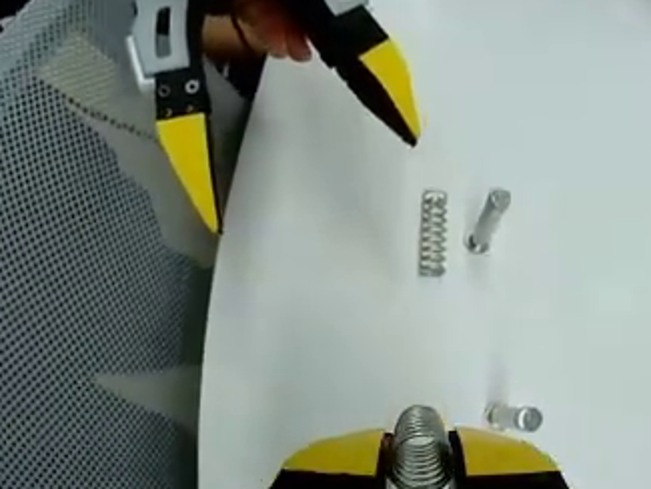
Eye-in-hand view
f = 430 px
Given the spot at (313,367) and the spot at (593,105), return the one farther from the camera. The spot at (593,105)
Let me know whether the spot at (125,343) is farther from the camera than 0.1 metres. Yes
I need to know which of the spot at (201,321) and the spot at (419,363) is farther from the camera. The spot at (201,321)
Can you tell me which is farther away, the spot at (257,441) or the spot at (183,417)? The spot at (183,417)
